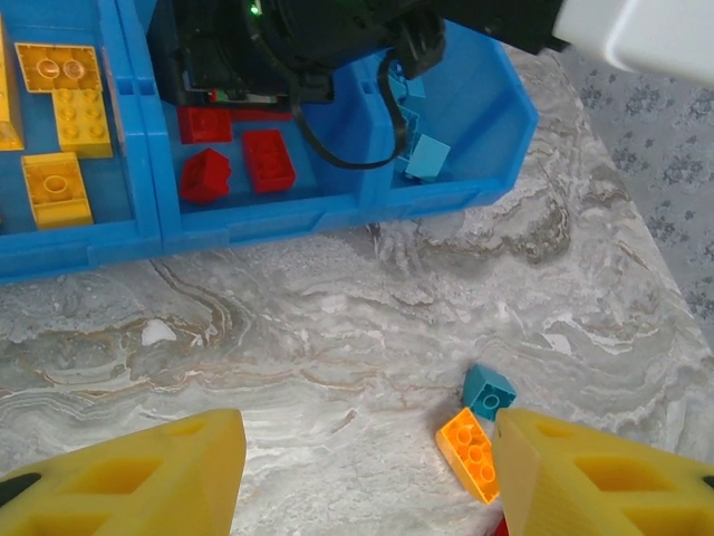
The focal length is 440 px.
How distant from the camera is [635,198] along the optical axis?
0.646 meters

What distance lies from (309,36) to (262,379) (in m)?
0.226

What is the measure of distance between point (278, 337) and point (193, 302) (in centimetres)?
6.7

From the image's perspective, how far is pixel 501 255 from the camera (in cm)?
44.8

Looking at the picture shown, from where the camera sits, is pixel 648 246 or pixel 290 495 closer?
pixel 290 495

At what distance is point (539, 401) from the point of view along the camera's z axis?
0.398 metres

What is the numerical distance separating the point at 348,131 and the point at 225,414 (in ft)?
0.898

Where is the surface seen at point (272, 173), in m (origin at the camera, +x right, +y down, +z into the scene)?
(-0.073, -0.077, 0.356)

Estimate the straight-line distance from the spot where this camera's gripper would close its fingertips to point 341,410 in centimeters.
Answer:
24.7

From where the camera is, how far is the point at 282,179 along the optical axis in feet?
1.165

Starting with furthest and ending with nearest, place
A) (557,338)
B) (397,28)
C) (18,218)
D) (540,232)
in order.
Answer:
(540,232) > (557,338) > (18,218) > (397,28)

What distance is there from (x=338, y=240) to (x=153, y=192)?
16.5 cm

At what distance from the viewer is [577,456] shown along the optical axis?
6.9 centimetres

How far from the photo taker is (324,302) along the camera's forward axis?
1.170 feet

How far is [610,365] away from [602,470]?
0.440m

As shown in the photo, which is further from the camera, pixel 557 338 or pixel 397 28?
pixel 557 338

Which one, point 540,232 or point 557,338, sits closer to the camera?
point 557,338

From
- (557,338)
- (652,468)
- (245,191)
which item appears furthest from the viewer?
(557,338)

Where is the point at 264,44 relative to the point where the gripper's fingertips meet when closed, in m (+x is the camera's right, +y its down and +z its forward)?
(-0.048, -0.143, 0.116)

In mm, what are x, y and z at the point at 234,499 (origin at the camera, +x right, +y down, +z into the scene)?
(-26, 48, 90)

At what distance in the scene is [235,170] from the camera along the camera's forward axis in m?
0.364

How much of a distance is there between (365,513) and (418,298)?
0.575 feet

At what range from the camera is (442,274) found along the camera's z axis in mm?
410

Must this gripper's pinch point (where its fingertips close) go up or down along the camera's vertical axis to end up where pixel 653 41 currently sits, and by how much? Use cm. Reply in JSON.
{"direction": "up", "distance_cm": 9.8}

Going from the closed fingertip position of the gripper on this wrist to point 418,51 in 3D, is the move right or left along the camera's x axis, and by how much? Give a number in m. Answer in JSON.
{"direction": "right", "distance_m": 0.022}

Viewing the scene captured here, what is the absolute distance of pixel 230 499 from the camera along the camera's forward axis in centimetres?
8.6

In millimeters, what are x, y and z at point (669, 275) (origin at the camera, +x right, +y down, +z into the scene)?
(383, 8, 539)
